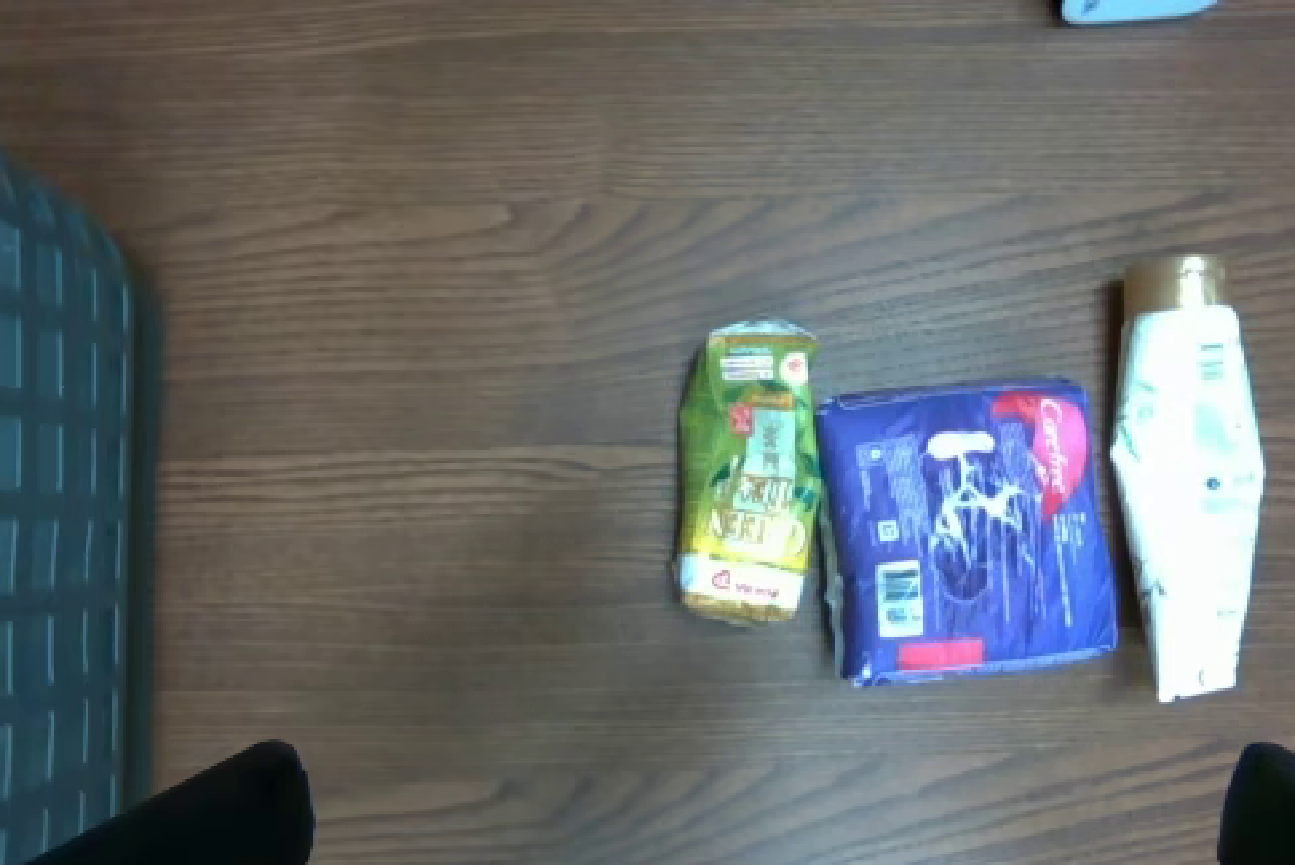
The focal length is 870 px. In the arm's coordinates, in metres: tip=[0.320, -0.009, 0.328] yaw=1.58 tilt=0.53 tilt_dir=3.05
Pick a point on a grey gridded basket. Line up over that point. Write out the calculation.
Grey gridded basket: pixel (25, 346)
Going straight down, the gripper lands at: (703, 605)
Error right in the picture ~ -0.261 m
Error up in the picture ~ 0.098 m
Picture right, in the arm's axes = (cos(yaw), sin(yaw)) = (cos(1.58), sin(1.58)) = (-0.009, 1.000)
Picture up, in the arm's axes = (-sin(yaw), cos(yaw)) = (-1.000, -0.009)
Move = error right * picture right + error up * picture up = -0.261 * (-0.009, 1.000) + 0.098 * (-1.000, -0.009) = (-0.096, -0.262) m
New position = tip + move = (0.320, -0.009) + (-0.096, -0.262) = (0.224, -0.271) m
Distance to move = sqrt((-0.096)**2 + (-0.262)**2) = 0.279 m
Lined up already (within 0.02 m)? 0.279 >= 0.02, so no
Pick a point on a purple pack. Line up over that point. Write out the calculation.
Purple pack: pixel (969, 593)
Going straight down, the gripper lands at: (703, 605)
Error right in the picture ~ 0.115 m
Error up in the picture ~ 0.008 m
Picture right, in the arm's axes = (cos(yaw), sin(yaw)) = (cos(1.58), sin(1.58)) = (-0.009, 1.000)
Picture up, in the arm's axes = (-sin(yaw), cos(yaw)) = (-1.000, -0.009)
Move = error right * picture right + error up * picture up = 0.115 * (-0.009, 1.000) + 0.008 * (-1.000, -0.009) = (-0.009, 0.115) m
New position = tip + move = (0.320, -0.009) + (-0.009, 0.115) = (0.311, 0.106) m
Distance to move = sqrt((-0.009)**2 + 0.115**2) = 0.115 m
Lined up already (within 0.02 m)? 0.115 >= 0.02, so no
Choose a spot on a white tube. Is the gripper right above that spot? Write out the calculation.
White tube: pixel (1183, 453)
Going straight down, the gripper lands at: (703, 605)
Error right in the picture ~ 0.228 m
Error up in the picture ~ 0.074 m
Picture right, in the arm's axes = (cos(yaw), sin(yaw)) = (cos(1.58), sin(1.58)) = (-0.009, 1.000)
Picture up, in the arm's axes = (-sin(yaw), cos(yaw)) = (-1.000, -0.009)
Move = error right * picture right + error up * picture up = 0.228 * (-0.009, 1.000) + 0.074 * (-1.000, -0.009) = (-0.076, 0.227) m
New position = tip + move = (0.320, -0.009) + (-0.076, 0.227) = (0.244, 0.218) m
Distance to move = sqrt((-0.076)**2 + 0.227**2) = 0.239 m
Lined up (within 0.02 m)? 0.239 >= 0.02, so no
